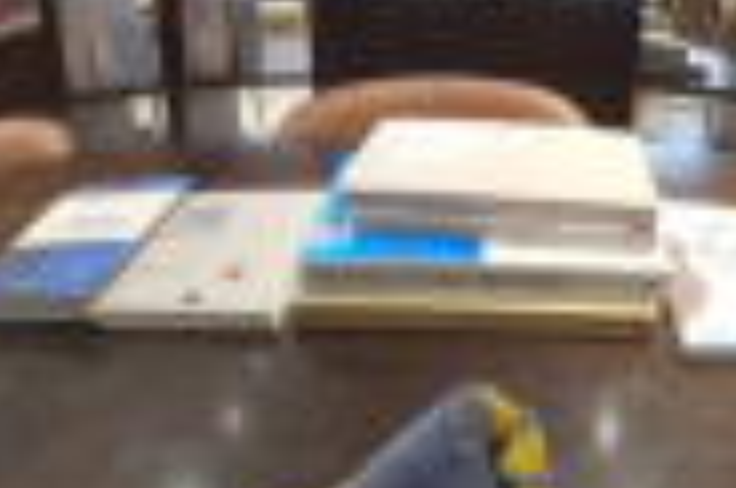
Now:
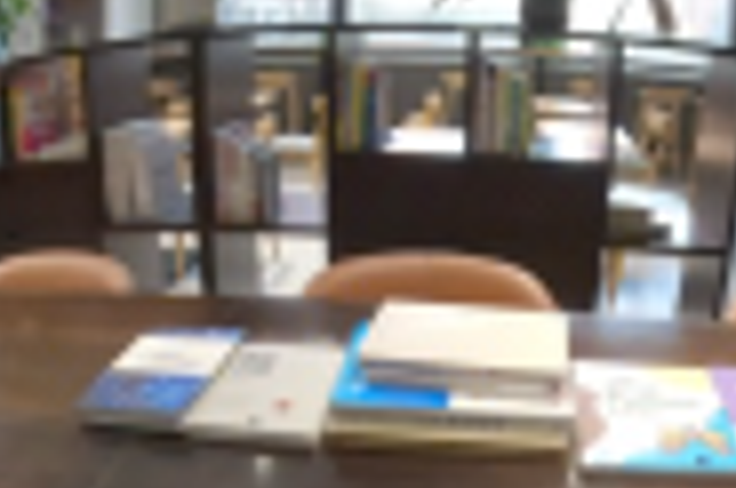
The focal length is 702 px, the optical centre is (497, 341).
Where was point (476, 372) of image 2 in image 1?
[522, 206]
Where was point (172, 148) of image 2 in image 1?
[134, 6]
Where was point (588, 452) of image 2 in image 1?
[689, 327]
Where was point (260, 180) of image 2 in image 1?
[234, 27]
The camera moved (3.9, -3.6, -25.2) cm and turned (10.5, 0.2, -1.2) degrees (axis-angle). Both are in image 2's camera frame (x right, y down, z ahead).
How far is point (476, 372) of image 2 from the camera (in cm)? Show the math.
In image 1: (522, 206)
Lens distortion: small
Without the rotation = (522, 206) rotated by (-10.5, -0.2, 1.2) degrees = (521, 337)
Parallax in x = 521 - 476 = 45 px
Pixels from centre = 521 - 497 = 24 px
Depth = (focal length * move right - pixels from centre * move ahead) / parallax = (702 * 3.9 - 24 * (-25.2)) / 45 = (2737.8 - (-604.8)) / 45 = 3342.6 / 45 = 74.3 cm
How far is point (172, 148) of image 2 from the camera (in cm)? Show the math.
In image 1: (134, 6)
Lens distortion: too large to triangulate
Depth by eye ~ 195.4 cm
